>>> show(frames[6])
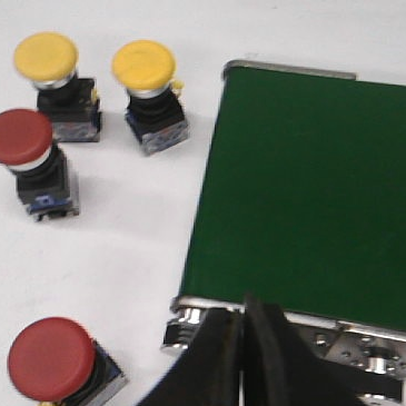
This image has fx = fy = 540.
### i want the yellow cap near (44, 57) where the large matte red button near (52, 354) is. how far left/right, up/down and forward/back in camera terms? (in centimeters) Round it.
right 3 centimetres, then down 16 centimetres, then back 8 centimetres

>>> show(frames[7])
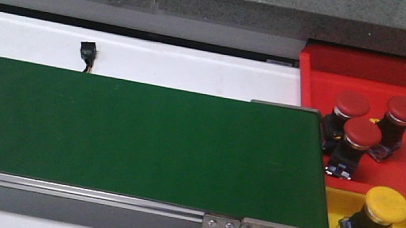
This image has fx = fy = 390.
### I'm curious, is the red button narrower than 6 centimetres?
yep

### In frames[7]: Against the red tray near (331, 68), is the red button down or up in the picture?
down

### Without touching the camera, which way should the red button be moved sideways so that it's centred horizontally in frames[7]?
left

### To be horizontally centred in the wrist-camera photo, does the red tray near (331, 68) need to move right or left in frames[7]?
left

